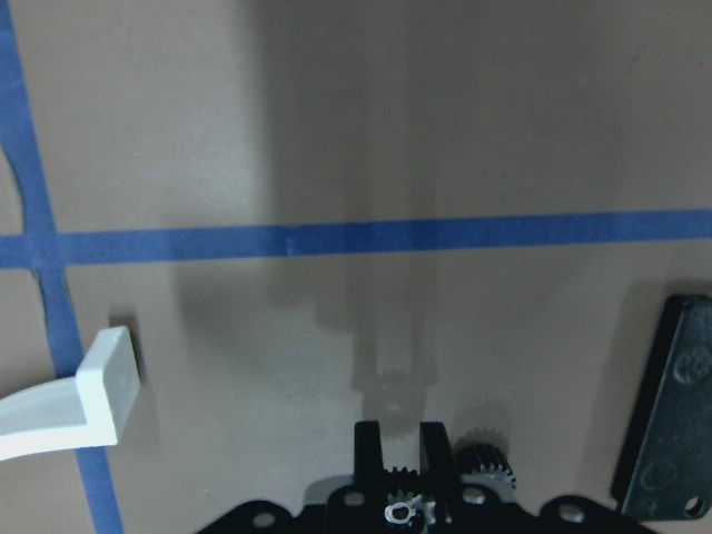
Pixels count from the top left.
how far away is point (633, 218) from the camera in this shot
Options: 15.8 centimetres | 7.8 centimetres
15.8 centimetres

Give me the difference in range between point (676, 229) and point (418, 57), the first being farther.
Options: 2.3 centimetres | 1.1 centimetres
2.3 centimetres

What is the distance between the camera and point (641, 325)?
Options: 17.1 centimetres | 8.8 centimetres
17.1 centimetres

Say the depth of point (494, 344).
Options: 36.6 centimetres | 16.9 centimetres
16.9 centimetres

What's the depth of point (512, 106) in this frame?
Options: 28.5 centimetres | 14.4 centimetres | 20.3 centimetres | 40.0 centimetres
14.4 centimetres

